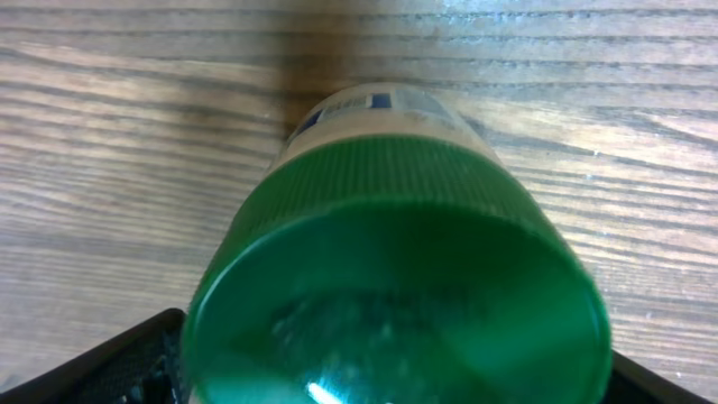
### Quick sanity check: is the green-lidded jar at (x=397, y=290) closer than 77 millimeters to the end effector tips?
yes

